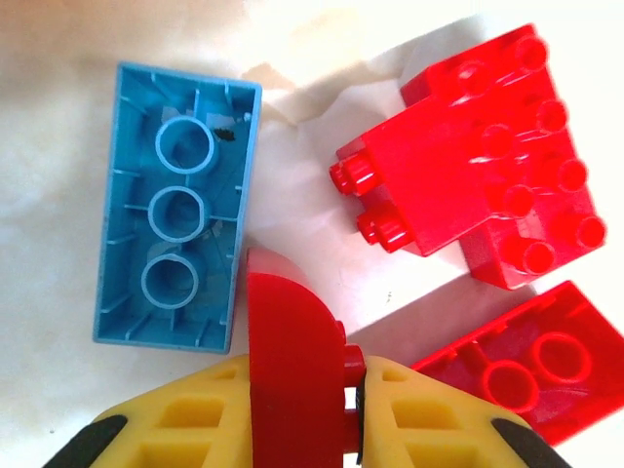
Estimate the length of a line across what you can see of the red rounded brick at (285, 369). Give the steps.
Actual span ≈ 1.9 cm
Endpoints: (250, 370), (345, 369)
Span in the image = √((345 − 250)² + (370 − 369)²) = 95 px
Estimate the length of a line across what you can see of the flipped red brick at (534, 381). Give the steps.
Actual span ≈ 3.9 cm
Endpoints: (498, 318), (566, 438)
Span in the image = √((566 − 498)² + (438 − 318)²) = 138 px
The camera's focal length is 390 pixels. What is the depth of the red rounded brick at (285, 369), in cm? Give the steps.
Distance = focal length × actual span ÷ span in the image = 390 × 1.9 ÷ 95 = 7.8 cm
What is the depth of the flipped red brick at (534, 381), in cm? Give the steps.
Distance = focal length × actual span ÷ span in the image = 390 × 3.9 ÷ 138 = 11.0 cm
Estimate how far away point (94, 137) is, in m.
0.106
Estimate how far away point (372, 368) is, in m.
0.083
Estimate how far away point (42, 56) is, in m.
0.102
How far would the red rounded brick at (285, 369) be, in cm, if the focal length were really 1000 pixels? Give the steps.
Distance = focal length × actual span ÷ span in the image = 1000 × 1.9 ÷ 95 = 20.0 cm
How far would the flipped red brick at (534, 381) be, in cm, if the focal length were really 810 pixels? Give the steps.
Distance = focal length × actual span ÷ span in the image = 810 × 3.9 ÷ 138 = 22.9 cm
